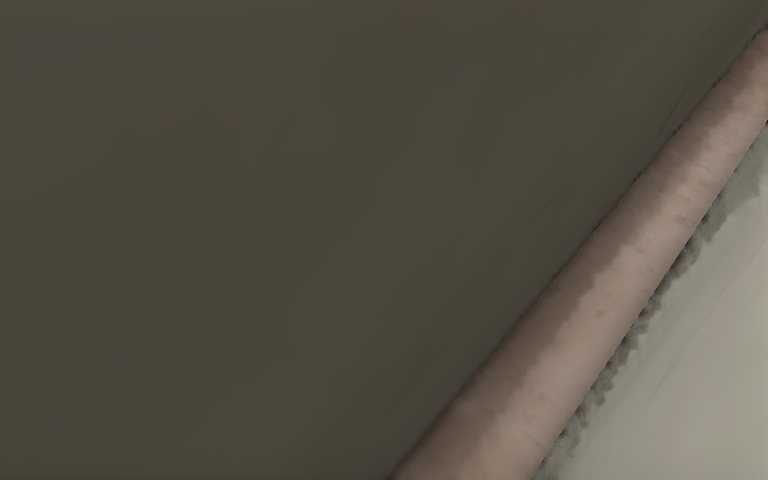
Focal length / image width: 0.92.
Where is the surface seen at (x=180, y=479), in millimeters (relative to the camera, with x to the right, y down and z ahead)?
(-62, 73, 214)

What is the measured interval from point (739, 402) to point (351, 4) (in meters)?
0.103

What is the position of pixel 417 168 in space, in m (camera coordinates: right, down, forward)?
(0.011, -0.023, 0.227)

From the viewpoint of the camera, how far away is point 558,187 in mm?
475

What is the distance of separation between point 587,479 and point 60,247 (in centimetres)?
20.6

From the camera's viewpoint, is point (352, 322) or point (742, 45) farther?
point (742, 45)

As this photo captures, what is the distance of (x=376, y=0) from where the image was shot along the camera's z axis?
0.483 ft

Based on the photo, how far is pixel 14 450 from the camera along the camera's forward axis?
0.440 ft

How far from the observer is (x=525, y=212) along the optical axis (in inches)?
16.86

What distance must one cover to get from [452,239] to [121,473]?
7.11 inches

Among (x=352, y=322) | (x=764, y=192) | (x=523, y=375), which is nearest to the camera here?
(x=352, y=322)

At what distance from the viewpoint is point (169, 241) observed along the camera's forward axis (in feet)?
0.447

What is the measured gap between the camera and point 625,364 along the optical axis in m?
0.468

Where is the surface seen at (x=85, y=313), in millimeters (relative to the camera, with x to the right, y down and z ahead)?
(-54, 13, 128)

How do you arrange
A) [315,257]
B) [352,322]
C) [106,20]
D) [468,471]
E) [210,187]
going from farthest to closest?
1. [468,471]
2. [352,322]
3. [315,257]
4. [210,187]
5. [106,20]

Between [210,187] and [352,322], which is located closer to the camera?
[210,187]

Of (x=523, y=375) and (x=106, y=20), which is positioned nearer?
(x=106, y=20)

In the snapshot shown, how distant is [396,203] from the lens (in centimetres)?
23.0

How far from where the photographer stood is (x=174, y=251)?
0.458 feet

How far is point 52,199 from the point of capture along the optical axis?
0.344 feet

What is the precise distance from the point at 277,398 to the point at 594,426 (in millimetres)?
202

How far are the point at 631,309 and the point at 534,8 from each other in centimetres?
65.8

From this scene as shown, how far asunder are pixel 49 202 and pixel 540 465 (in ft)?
2.005
